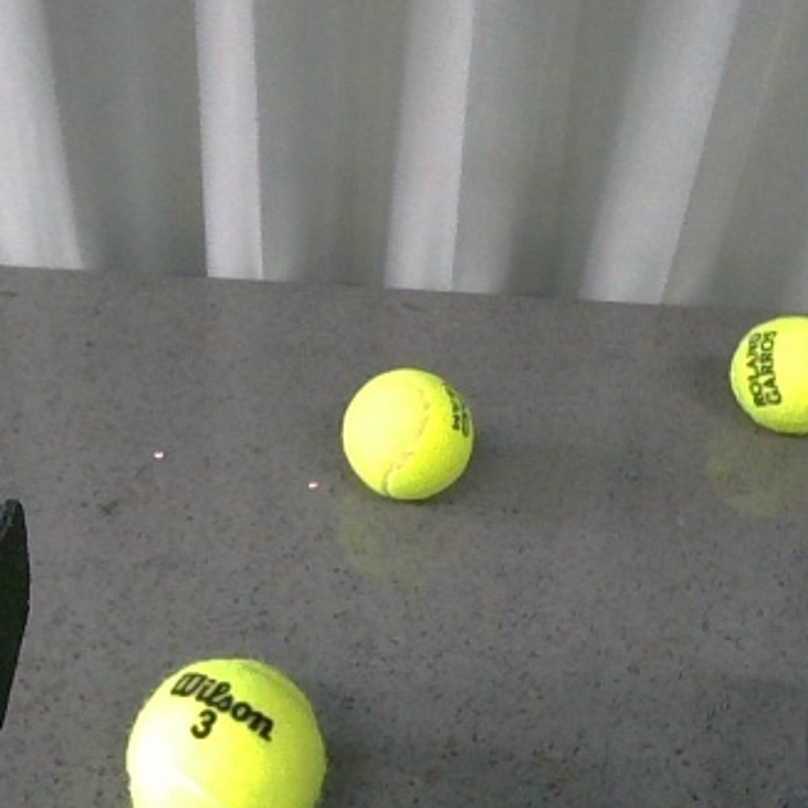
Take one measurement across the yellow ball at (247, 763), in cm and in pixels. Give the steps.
Physical span ≈ 6.8 cm
Endpoints: (127, 763), (324, 763)
Span in the image = 324 − 127 = 197 px
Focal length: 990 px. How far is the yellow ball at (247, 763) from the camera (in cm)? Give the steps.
Depth = focal length × physical span ÷ span in the image = 990 × 6.8 ÷ 197 = 34.2 cm
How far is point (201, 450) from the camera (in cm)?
55.2
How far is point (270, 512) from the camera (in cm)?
51.1
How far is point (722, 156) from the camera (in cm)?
66.0
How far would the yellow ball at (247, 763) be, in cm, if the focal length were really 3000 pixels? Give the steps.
Depth = focal length × physical span ÷ span in the image = 3000 × 6.8 ÷ 197 = 103.6 cm
